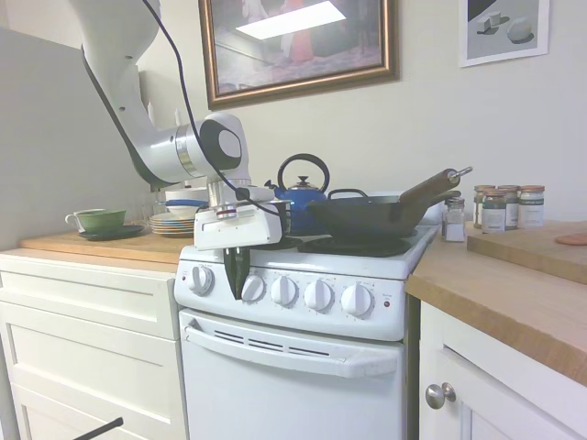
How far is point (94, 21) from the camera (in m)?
0.456
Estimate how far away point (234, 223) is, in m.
0.681
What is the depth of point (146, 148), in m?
0.605
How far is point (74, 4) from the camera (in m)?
0.450
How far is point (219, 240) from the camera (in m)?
0.699
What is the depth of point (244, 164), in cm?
68.9
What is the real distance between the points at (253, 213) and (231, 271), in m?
0.127
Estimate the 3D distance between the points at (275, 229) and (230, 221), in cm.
9.7
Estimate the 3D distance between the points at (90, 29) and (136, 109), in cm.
13.7
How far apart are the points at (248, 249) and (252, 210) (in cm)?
8.4
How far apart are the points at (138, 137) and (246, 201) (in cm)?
20.6
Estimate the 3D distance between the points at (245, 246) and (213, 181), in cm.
13.5
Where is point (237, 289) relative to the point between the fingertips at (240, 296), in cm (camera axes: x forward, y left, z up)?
-0.9, 0.6, 1.6
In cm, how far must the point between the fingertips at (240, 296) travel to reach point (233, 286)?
2.4
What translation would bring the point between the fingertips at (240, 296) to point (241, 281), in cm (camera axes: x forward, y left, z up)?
-1.3, -0.4, 3.0
